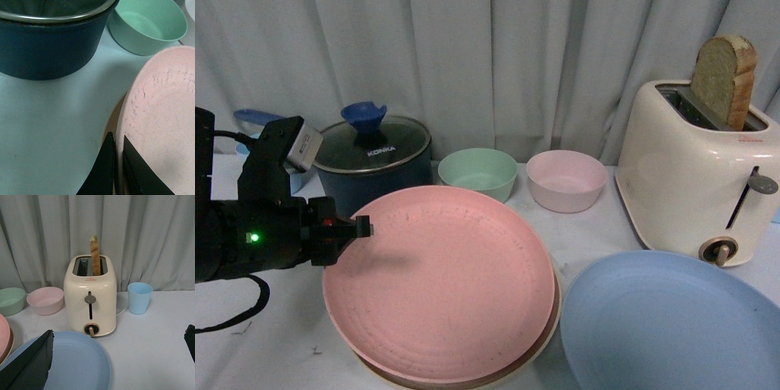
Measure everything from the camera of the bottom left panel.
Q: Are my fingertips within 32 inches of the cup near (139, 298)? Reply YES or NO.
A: YES.
